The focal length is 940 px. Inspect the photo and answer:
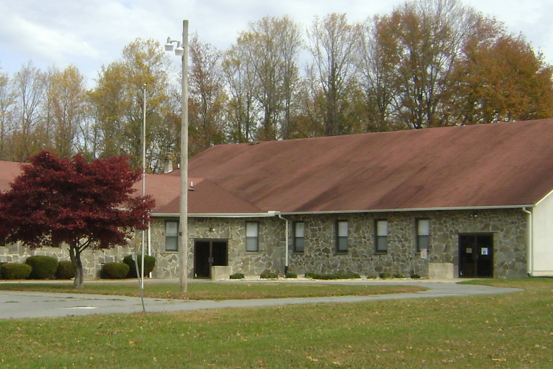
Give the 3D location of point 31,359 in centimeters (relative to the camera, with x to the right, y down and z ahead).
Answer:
(-320, 228, 1202)

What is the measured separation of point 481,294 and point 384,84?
121ft

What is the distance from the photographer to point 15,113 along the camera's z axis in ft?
204

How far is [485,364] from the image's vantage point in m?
12.6

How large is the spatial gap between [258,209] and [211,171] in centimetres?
768

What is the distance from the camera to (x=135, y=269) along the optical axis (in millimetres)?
39633

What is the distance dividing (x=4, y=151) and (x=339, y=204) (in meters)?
28.4

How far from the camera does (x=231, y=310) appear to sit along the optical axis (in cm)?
1924

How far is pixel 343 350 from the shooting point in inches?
531

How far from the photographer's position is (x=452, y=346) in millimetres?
14159

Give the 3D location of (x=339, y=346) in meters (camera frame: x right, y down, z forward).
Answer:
(0.91, 2.36, 13.78)

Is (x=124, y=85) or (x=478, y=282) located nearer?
(x=478, y=282)

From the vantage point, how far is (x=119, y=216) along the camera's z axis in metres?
28.8

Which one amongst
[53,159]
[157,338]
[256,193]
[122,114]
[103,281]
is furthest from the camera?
[122,114]

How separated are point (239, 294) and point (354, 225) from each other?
1658cm

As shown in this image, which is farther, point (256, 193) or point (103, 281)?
point (256, 193)

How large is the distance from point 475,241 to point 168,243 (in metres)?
13.2

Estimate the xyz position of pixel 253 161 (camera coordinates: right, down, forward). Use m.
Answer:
(-1.20, -1.19, 48.81)

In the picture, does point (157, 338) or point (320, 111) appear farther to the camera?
point (320, 111)

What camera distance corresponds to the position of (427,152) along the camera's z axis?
42.9m

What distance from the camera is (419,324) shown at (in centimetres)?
1653

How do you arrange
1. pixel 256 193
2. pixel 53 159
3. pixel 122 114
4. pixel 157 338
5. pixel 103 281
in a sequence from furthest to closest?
1. pixel 122 114
2. pixel 256 193
3. pixel 103 281
4. pixel 53 159
5. pixel 157 338

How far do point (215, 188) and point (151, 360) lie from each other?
32381 mm
